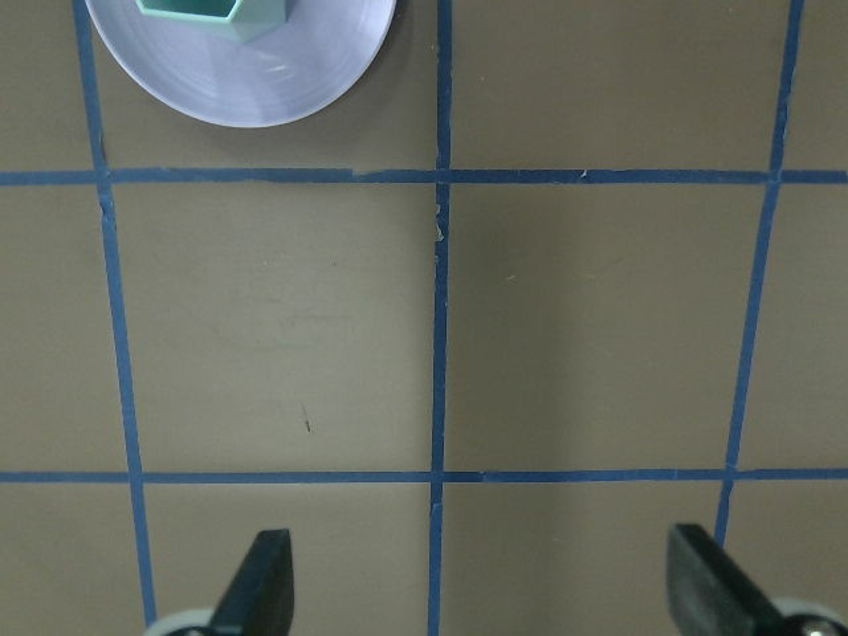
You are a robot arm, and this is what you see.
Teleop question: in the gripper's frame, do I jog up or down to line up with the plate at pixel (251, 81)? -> Up
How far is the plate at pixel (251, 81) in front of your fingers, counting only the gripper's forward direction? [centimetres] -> 27.7 cm
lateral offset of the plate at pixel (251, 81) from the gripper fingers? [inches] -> Left 5.3 in
